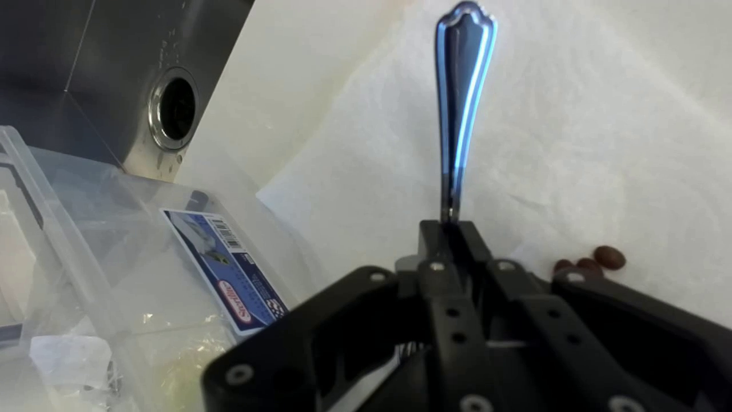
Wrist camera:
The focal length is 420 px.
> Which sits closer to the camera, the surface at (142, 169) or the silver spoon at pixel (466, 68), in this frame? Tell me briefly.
I'd say the silver spoon at pixel (466, 68).
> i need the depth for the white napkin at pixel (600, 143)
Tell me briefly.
0.165 meters.
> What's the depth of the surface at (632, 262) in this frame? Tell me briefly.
Approximately 0.159 meters.
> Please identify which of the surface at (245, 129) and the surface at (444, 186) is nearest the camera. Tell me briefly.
The surface at (444, 186) sits closer.
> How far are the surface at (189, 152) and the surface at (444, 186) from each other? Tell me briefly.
~0.217 meters
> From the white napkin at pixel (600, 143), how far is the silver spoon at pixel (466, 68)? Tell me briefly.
roughly 0.066 meters
